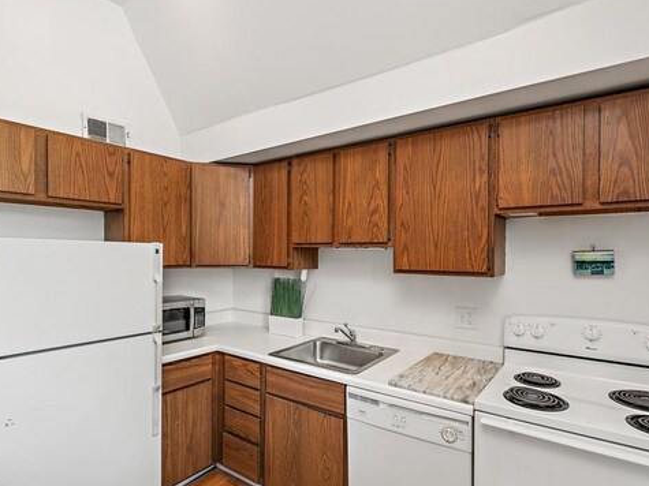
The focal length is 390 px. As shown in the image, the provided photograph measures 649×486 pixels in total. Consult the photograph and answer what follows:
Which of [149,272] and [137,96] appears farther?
[137,96]

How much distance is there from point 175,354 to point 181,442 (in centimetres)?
54

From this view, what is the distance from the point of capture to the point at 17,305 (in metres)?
1.64

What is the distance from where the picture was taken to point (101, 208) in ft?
8.01

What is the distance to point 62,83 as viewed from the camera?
2.43m

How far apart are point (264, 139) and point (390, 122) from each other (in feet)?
2.88

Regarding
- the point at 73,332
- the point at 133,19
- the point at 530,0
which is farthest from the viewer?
the point at 133,19

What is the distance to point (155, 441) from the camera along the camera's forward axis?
206 cm

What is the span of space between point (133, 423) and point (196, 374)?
0.48 metres

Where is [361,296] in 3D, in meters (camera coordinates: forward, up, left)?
(2.63, -0.37, -0.26)

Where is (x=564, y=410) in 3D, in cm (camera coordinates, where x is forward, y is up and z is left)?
(142, -63, -91)

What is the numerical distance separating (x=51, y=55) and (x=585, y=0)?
8.94 feet

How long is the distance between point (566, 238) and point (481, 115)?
0.73 m

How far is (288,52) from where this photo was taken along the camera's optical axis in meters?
2.16

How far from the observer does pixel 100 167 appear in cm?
232

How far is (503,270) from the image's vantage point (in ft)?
6.70

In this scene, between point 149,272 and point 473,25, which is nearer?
point 473,25

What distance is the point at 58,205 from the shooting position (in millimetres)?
2315

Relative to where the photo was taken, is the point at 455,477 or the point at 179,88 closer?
the point at 455,477

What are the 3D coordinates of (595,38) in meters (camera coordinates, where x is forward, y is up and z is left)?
(1.37, 0.72, -0.96)

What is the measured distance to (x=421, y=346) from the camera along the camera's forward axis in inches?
91.9

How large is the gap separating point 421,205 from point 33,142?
2.01 meters

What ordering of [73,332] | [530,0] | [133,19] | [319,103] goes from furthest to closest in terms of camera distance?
[133,19] > [319,103] > [73,332] > [530,0]
